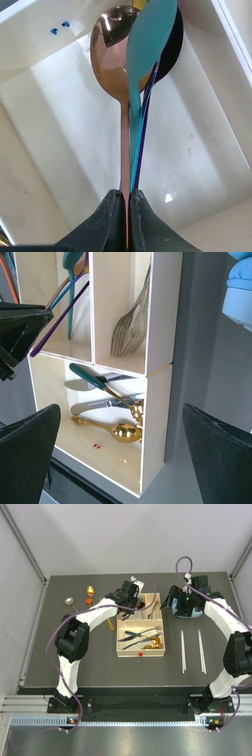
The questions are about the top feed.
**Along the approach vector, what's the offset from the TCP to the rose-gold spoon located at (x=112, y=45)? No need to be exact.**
7 cm

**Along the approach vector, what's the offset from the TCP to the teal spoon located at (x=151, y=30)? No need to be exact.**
6 cm

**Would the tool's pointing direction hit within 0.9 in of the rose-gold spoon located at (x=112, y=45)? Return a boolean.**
false

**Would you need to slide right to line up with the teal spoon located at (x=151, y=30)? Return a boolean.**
true

